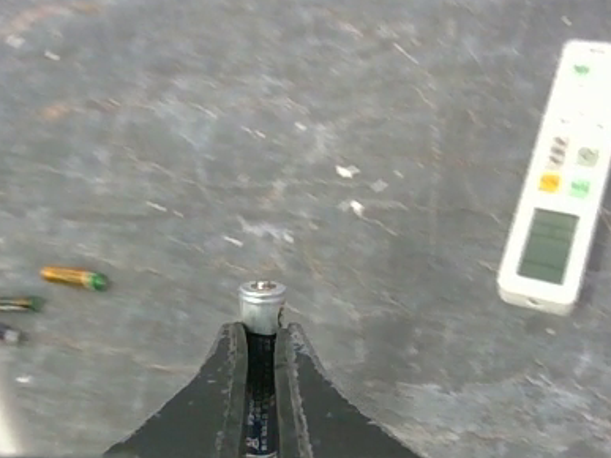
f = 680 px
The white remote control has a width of 1.4 inches.
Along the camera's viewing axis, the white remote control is 12.7 inches out.
